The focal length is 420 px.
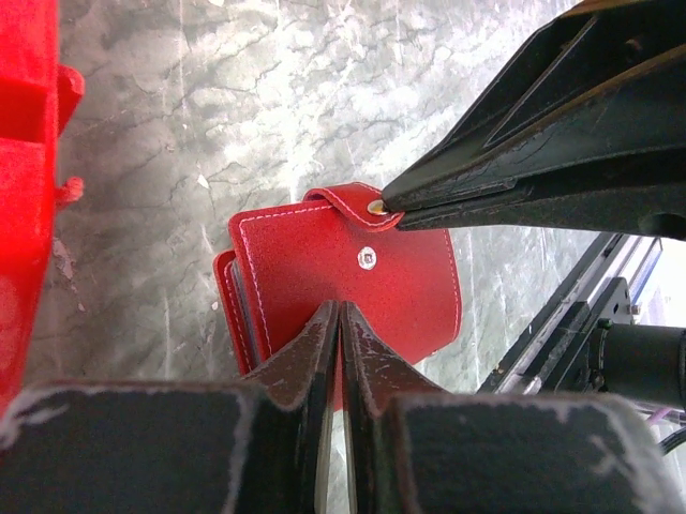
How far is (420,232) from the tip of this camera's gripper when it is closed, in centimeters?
5.4

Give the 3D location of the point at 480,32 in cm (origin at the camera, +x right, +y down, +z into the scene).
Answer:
(9.1, -14.9, 27.2)

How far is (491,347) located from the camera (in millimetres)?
260

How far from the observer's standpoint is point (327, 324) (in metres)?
0.12

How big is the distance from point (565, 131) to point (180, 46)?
123mm

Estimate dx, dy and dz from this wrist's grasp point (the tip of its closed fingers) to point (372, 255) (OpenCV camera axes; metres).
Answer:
(0.011, -0.020, 0.014)

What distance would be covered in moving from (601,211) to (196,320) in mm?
123

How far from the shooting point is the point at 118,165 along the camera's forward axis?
0.13 metres

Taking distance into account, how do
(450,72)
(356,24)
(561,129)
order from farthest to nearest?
(450,72) → (356,24) → (561,129)

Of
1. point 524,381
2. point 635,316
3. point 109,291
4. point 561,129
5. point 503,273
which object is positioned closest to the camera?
point 561,129

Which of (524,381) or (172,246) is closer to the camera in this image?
(172,246)

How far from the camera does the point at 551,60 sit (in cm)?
13.3

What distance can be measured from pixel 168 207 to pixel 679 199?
137 mm

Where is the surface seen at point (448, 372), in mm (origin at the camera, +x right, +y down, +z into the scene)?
(59, 62, 230)

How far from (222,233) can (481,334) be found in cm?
17.4

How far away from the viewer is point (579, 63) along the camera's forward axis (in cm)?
11.5

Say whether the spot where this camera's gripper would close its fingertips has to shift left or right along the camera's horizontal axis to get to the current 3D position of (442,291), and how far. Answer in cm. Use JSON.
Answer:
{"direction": "right", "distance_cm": 4.3}

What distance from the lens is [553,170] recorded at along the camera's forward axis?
0.345ft

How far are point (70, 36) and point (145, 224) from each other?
57 millimetres

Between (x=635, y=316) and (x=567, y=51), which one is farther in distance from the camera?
(x=635, y=316)

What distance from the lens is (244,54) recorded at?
15.7 cm

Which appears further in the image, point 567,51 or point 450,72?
point 450,72

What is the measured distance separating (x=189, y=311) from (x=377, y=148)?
0.382 feet

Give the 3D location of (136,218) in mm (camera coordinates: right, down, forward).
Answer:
(-63, -13, 129)

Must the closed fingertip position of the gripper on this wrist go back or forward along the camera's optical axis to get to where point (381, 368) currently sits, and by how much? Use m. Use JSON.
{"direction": "back", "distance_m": 0.063}

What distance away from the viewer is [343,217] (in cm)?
15.6

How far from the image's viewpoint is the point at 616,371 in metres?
0.33
